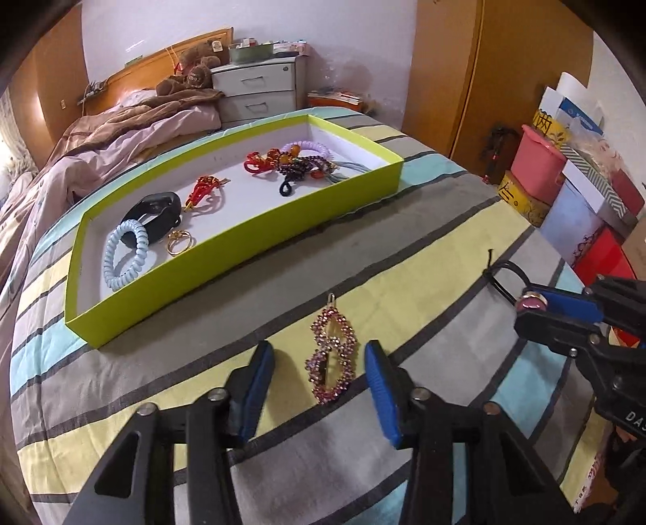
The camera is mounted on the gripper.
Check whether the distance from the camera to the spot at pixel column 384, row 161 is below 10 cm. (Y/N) N.
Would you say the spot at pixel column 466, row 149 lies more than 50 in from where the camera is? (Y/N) N.
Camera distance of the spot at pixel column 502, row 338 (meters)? 0.12 m.
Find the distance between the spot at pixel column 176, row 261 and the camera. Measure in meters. 0.12 m.
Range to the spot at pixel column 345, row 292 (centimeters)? 15 cm.
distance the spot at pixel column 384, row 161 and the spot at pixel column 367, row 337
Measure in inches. 6 in.
